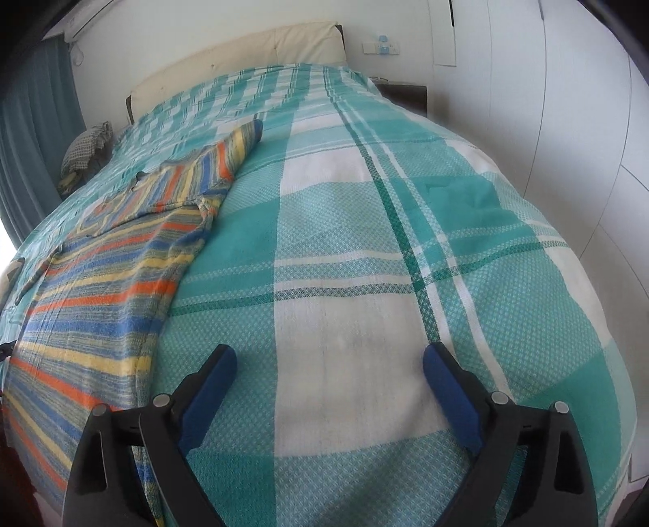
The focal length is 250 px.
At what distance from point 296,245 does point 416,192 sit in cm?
9.6

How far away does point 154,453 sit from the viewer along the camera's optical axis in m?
0.041

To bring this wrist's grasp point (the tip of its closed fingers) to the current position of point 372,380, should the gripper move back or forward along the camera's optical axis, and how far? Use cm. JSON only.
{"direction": "back", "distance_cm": 3.6}

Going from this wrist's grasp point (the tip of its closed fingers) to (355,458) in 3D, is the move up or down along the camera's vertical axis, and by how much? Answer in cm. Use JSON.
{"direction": "down", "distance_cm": 3.0}

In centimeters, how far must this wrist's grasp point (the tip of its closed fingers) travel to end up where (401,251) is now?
6.5

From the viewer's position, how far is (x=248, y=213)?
18.6cm

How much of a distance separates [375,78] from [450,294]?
1.793 m

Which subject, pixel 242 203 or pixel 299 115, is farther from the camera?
pixel 299 115

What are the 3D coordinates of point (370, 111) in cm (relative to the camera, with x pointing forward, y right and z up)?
(33.5, 7.0, 27.0)

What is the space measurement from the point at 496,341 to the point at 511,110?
3.919 feet

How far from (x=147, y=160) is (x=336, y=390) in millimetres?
624

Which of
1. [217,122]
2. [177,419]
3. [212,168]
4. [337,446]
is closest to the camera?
[177,419]

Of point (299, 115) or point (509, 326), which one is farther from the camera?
point (299, 115)

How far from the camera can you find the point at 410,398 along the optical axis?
86 mm

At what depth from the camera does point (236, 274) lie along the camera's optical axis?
142mm

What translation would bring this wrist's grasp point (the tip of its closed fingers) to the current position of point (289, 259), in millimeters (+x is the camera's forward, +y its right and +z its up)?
(15, -23, 48)

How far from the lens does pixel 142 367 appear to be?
9.9 centimetres

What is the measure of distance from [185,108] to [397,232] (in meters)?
1.567

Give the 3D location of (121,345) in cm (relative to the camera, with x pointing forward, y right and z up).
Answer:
(11.1, -12.7, -4.1)

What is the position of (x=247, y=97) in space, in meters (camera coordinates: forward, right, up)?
(0.956, -0.399, 0.900)

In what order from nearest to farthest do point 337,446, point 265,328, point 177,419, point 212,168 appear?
point 177,419 → point 337,446 → point 265,328 → point 212,168

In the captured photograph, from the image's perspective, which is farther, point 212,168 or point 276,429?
point 212,168

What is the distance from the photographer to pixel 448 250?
12.9 cm

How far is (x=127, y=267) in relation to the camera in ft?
0.565

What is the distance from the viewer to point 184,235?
0.173 metres

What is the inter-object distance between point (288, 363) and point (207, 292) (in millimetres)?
69

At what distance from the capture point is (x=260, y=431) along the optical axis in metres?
0.084
